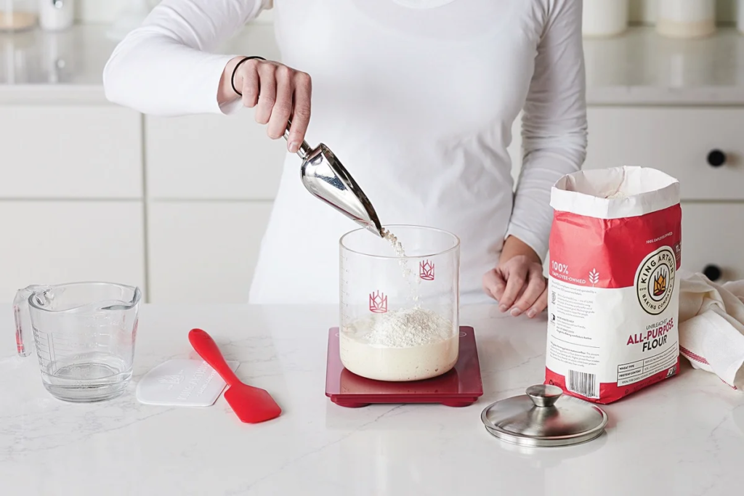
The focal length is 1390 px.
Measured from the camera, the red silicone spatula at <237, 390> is 1.59 m away.
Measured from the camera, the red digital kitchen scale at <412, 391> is 1.57 m away.
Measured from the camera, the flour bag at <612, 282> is 1.51 m away.
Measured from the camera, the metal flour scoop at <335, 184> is 1.62 m away.
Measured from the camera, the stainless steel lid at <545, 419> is 1.52 m away.
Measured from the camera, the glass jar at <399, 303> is 1.61 m away.
